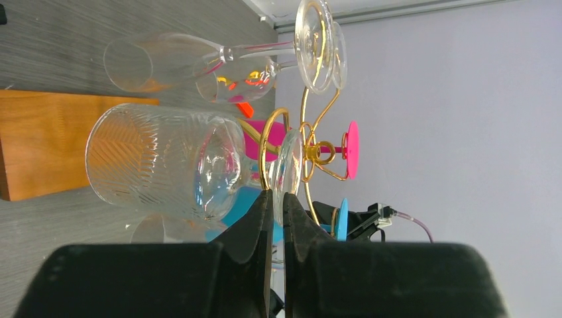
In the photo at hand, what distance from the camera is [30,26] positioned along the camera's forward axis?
0.330 meters

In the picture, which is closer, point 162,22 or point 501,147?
point 162,22

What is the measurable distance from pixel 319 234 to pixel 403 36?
859mm

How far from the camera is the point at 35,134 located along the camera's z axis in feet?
1.056

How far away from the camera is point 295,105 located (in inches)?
36.23

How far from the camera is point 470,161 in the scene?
0.732 meters

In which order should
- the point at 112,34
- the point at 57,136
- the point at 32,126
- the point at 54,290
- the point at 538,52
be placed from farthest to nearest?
the point at 538,52 > the point at 112,34 > the point at 57,136 > the point at 32,126 > the point at 54,290

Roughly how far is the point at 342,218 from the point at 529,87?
660 mm

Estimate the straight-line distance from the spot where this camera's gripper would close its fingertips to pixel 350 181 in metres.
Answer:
0.746

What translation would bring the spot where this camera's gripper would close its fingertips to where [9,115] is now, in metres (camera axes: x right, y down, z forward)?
(-0.285, -0.065, 0.152)

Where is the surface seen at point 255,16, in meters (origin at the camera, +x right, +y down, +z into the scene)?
(-0.070, -0.395, 0.787)

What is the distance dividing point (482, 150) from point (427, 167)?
5.27 inches

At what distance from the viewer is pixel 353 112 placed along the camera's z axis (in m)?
0.856

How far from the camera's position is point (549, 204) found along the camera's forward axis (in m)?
0.667

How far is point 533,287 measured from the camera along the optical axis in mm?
684

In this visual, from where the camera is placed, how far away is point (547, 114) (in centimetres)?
66.3

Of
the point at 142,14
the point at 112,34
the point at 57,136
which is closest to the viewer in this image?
the point at 57,136

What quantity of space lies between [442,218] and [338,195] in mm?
287

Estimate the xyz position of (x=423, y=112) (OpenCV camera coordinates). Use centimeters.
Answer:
(38.8, -12.8, 77.6)

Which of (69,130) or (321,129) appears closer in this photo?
(69,130)

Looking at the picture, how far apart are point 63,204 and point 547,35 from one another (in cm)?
101.1

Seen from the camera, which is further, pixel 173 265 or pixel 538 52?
pixel 538 52

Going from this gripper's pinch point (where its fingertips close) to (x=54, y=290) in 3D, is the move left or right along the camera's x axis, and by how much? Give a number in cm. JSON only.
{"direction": "left", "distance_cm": 2.1}

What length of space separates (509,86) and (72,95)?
2.929 ft

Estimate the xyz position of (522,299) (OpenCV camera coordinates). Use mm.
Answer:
(591, 342, 694)

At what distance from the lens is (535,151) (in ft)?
2.213

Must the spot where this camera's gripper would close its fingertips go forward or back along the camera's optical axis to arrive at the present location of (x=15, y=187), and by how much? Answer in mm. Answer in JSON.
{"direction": "forward", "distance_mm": 159}
